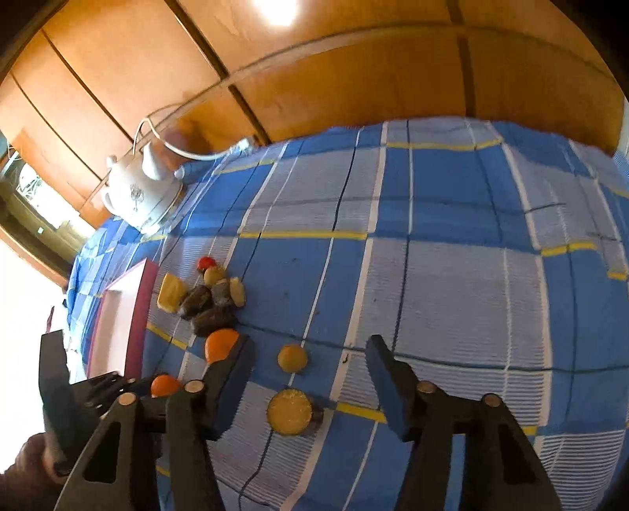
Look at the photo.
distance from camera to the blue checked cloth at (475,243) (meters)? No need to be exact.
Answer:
~0.18 meters
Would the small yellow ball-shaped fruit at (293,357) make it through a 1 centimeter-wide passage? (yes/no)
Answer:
no
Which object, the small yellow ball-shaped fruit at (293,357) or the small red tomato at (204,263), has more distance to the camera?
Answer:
the small red tomato
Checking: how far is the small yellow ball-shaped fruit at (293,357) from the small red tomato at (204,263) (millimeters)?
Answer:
~168 millimeters
